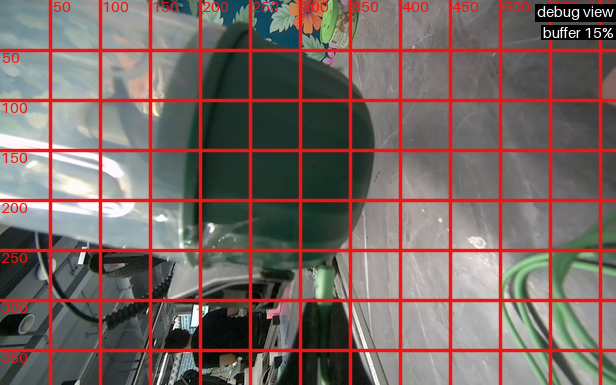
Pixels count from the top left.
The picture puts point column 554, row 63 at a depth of 0.134 metres.
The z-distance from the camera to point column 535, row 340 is 0.129 metres.
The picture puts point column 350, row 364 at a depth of 0.060 metres.
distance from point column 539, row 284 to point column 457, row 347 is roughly 0.081 metres
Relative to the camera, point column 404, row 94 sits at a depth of 0.266 metres.
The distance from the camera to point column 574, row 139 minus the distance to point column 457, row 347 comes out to -0.051 metres.
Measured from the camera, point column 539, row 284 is 0.130 metres away.
